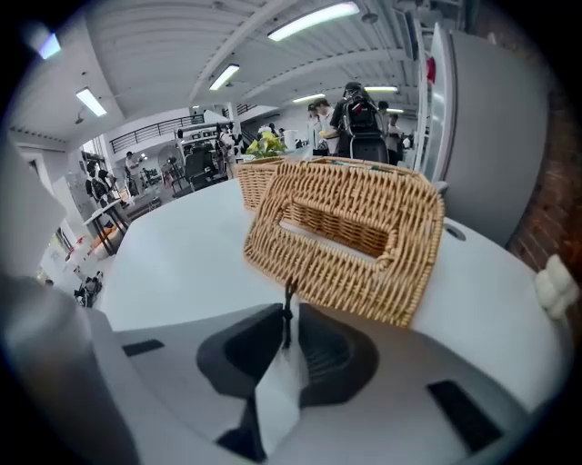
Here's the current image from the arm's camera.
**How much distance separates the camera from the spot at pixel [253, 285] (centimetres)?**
13.8 cm.

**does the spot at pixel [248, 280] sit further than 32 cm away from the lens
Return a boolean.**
False

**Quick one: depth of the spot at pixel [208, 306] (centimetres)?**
11.8 cm.

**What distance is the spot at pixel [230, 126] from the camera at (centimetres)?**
346.7 cm.

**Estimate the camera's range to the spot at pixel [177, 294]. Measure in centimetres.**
12.7 cm.

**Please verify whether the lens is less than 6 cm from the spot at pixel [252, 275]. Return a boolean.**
False

